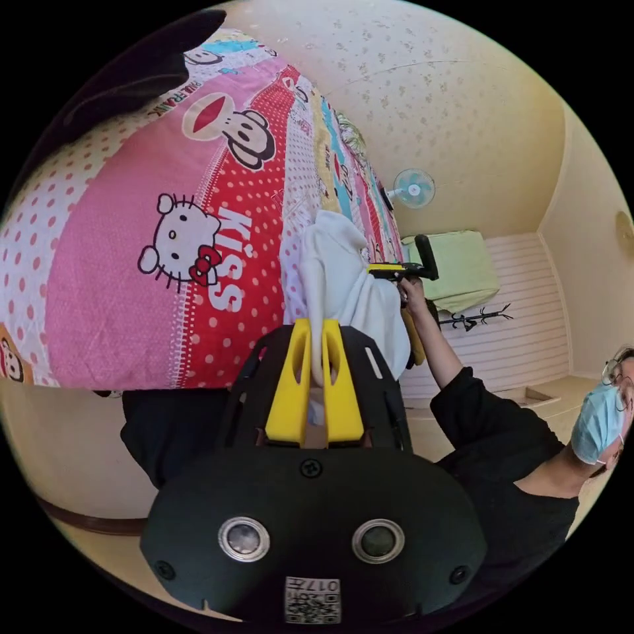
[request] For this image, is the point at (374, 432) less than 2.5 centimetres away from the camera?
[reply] no
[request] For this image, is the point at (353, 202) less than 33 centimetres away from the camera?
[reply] no
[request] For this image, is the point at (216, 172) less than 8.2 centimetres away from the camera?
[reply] no
